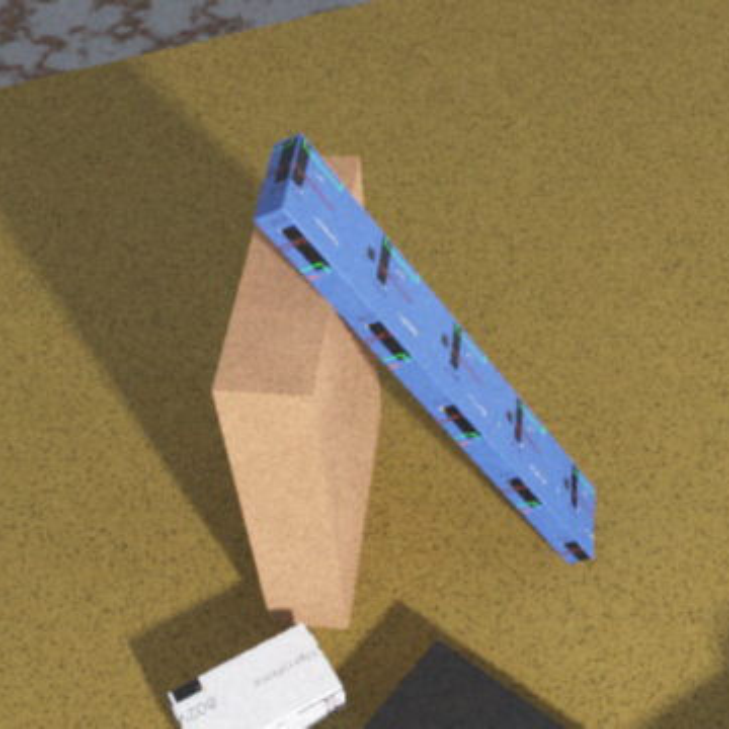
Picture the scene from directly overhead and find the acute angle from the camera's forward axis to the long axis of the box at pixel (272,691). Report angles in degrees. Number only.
65
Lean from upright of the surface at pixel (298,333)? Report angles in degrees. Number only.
90
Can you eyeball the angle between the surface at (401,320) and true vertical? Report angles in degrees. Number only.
30
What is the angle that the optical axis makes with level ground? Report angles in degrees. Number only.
50
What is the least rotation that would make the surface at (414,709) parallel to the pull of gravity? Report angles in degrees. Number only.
90
